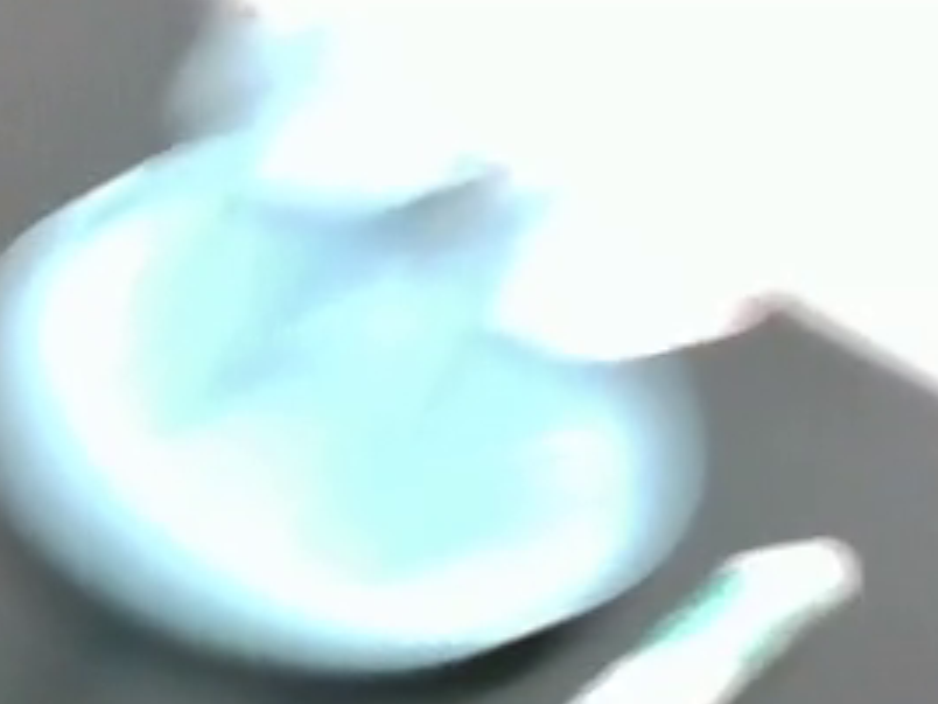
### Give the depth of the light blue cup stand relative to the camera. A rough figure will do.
545 millimetres

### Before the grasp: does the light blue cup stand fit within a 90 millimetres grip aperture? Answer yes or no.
no

